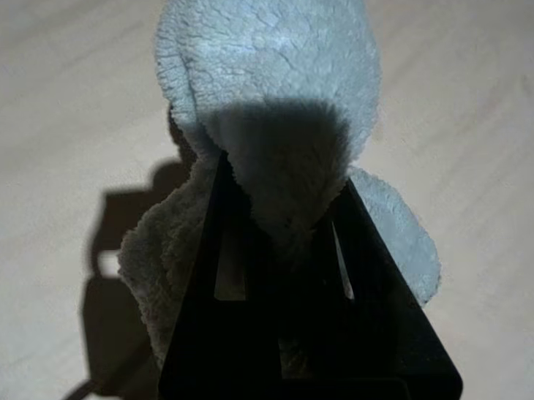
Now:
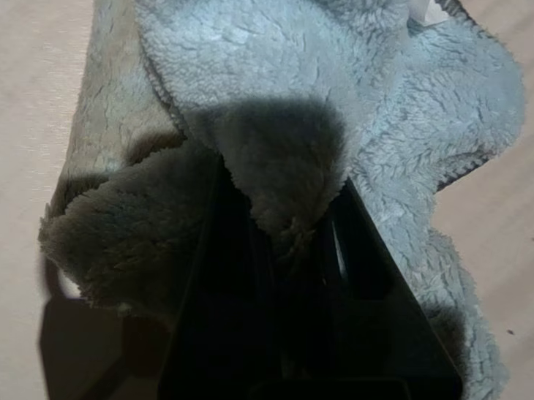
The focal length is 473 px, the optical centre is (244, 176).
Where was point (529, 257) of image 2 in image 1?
out of view
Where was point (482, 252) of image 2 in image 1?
out of view
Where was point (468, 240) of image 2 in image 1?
out of view
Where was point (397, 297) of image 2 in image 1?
on the gripper
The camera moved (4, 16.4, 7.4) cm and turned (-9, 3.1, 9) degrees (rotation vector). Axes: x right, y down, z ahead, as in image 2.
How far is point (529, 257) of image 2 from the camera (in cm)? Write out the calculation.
Match in image 1: out of view, so can't triangulate
Depth by eye ≈ 15.4 cm
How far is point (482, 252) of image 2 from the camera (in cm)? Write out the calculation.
Match in image 1: out of view, so can't triangulate
Depth by eye ≈ 15.3 cm
